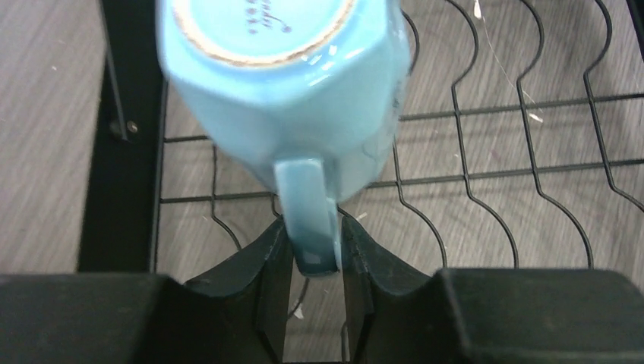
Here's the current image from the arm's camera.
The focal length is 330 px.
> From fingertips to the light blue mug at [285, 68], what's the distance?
about 8.2 cm
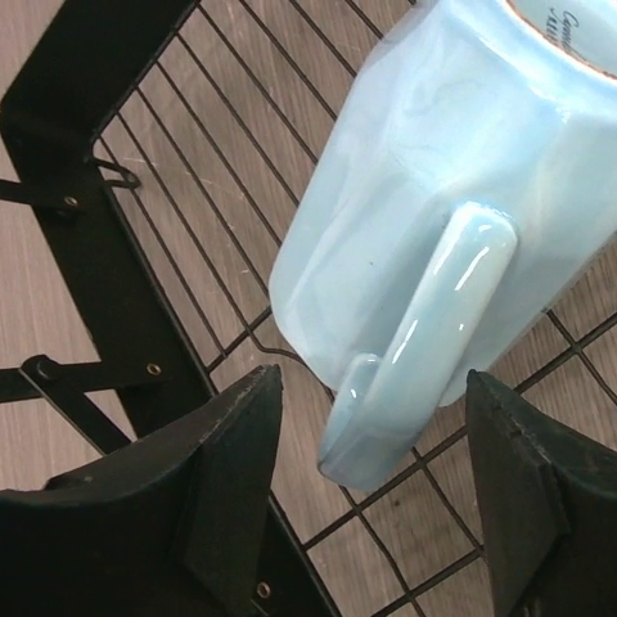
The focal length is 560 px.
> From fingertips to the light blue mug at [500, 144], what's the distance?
about 7.0 cm
